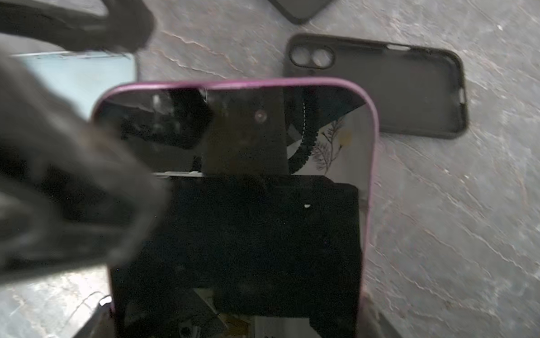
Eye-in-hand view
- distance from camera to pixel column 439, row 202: 26 centimeters
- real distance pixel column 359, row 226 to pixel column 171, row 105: 6 centimeters
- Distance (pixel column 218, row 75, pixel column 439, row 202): 20 centimeters
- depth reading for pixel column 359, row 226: 10 centimeters
